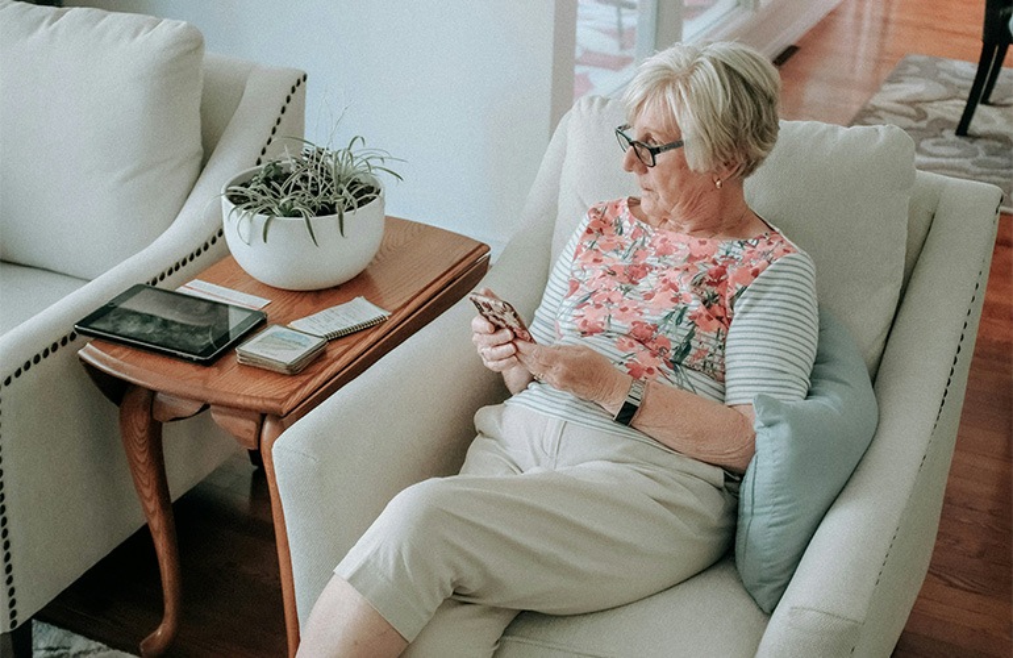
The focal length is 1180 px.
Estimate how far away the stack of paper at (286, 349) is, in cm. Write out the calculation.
Edges: (235, 352), (327, 342)
Actual size ≈ 14.1 cm
Size in the image = √((327 − 235)² + (352 − 342)²) = 93 px
Depth = focal length × actual size ÷ size in the image = 1180 × 14.1 ÷ 93 = 178.9 cm
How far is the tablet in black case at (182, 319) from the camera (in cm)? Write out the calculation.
Edges: (75, 331), (266, 314)
Actual size ≈ 30.1 cm
Size in the image = √((266 − 75)² + (331 − 314)²) = 192 px
Depth = focal length × actual size ÷ size in the image = 1180 × 30.1 ÷ 192 = 185.0 cm
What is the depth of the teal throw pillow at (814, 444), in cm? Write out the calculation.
Edges: (860, 351), (735, 568)
Actual size ≈ 32.5 cm
Size in the image = √((860 − 735)² + (568 − 351)²) = 250 px
Depth = focal length × actual size ÷ size in the image = 1180 × 32.5 ÷ 250 = 153.4 cm
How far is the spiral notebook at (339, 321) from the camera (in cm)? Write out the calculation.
Edges: (287, 325), (390, 314)
Actual size ≈ 16.9 cm
Size in the image = √((390 − 287)² + (325 − 314)²) = 104 px
Depth = focal length × actual size ÷ size in the image = 1180 × 16.9 ÷ 104 = 191.8 cm
